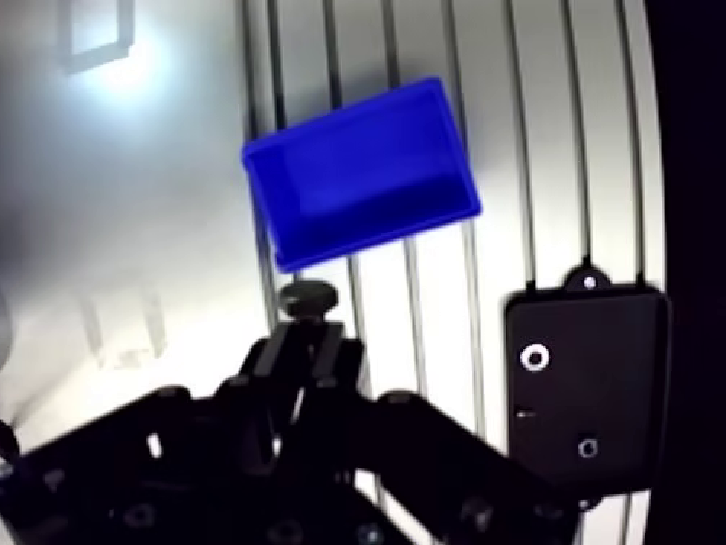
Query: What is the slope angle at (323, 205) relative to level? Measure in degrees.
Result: about 1°
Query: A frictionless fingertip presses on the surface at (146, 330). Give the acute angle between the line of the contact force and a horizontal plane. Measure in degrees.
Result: about 90°
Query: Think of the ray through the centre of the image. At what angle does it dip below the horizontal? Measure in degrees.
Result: about 78°
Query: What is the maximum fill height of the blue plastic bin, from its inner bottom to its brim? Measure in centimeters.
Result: about 7 cm
